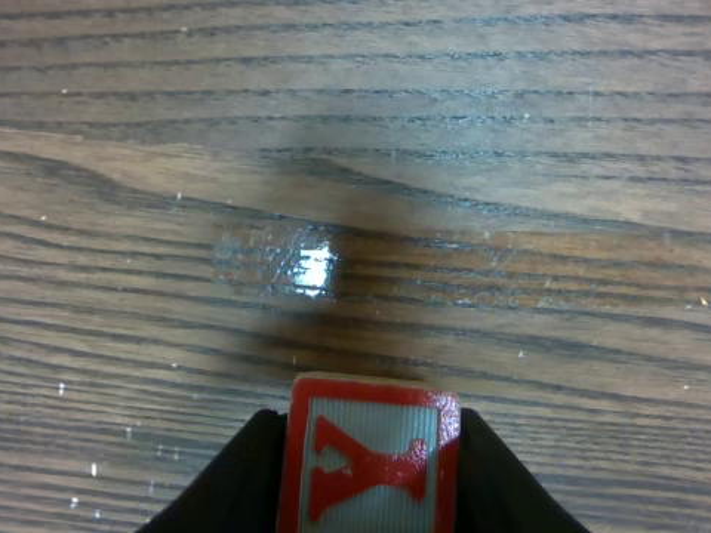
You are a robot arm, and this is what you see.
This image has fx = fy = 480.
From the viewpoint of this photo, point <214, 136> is 0.115 m away.
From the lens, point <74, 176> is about 0.117 m away.
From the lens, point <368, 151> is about 0.114 m away.
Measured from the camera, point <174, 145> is 0.115 m away.
